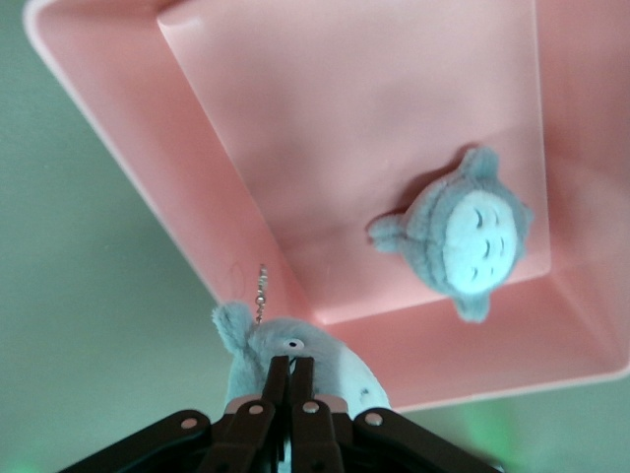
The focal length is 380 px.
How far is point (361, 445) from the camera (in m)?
0.106
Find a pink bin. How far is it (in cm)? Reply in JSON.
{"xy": [270, 123], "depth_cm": 27.1}
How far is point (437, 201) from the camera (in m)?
0.250
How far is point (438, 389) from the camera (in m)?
0.299
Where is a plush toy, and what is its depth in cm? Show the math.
Pixel: (460, 236)
Opposite edges: (419, 277), (520, 202)
Span in pixels = sqrt((520 - 419)^2 + (277 - 202)^2) = 126 px
Real span ≈ 8.3 cm
Distance = focal length * real span / span in pixels = 380 * 8.3 / 126 = 25.0 cm
